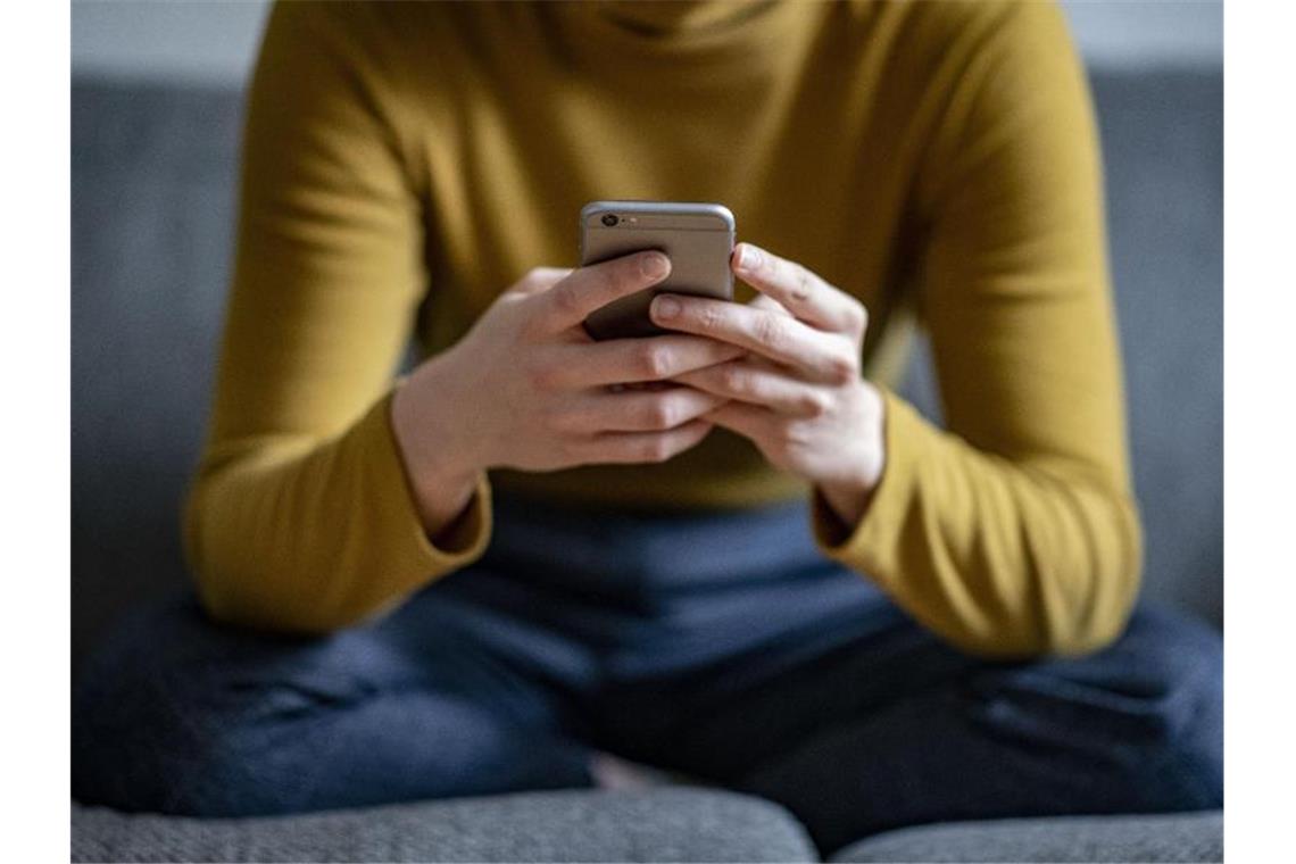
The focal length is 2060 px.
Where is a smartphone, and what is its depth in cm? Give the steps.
Pixel: (667, 235)
Endpoints: (582, 266), (732, 229)
Size in pixels = √((732 - 582)² + (266 - 229)²) = 154 px
Actual size ≈ 6.8 cm
Distance = focal length × actual size / size in pixels = 2060 × 6.8 / 154 = 91.0 cm
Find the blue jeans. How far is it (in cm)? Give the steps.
Pixel: (648, 692)
Endpoints: (81, 684), (1215, 699)
Size in pixels = √((1215 - 81)² + (699 - 684)²) = 1134 px
Actual size ≈ 62.3 cm
Distance = focal length × actual size / size in pixels = 2060 × 62.3 / 1134 = 113.2 cm
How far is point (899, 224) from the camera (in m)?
1.116
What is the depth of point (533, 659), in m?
1.177
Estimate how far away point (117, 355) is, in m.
1.342
